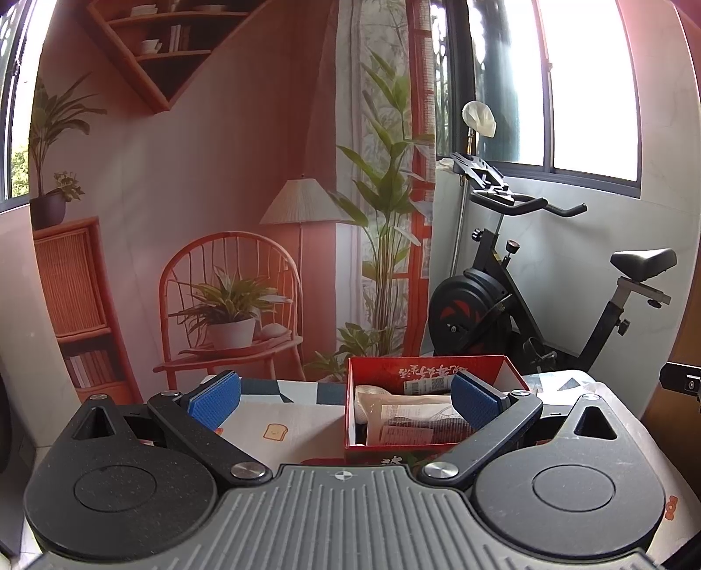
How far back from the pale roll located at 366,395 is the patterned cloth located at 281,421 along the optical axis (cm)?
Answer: 18.7 cm
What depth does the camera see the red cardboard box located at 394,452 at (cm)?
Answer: 38.2 cm
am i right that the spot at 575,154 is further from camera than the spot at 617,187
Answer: yes
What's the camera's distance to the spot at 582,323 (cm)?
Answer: 112.0 cm
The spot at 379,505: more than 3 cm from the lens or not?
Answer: yes
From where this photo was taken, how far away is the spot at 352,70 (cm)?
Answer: 82.3 cm
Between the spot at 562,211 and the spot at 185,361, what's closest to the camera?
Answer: the spot at 185,361
